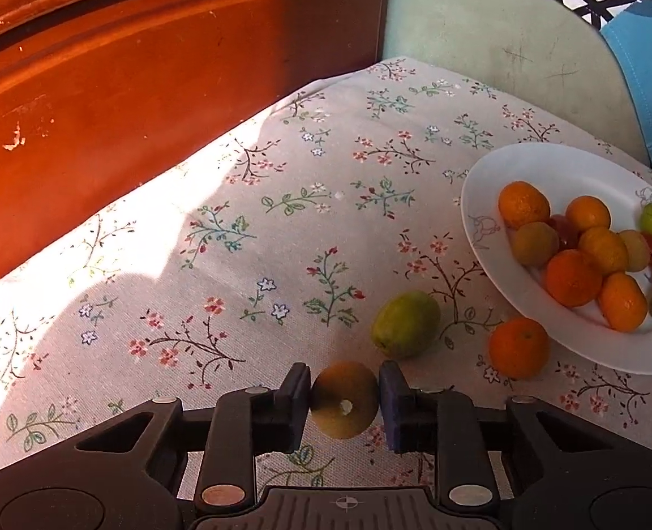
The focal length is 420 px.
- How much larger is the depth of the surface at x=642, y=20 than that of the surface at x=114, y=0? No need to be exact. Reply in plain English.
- About 4 centimetres further away.
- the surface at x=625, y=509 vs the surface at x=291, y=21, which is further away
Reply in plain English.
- The more distant is the surface at x=291, y=21.
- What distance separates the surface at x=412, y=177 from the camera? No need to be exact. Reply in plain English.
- Roughly 29 centimetres from the viewpoint.
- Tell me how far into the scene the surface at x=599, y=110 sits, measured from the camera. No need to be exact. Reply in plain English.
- 32 centimetres, roughly.
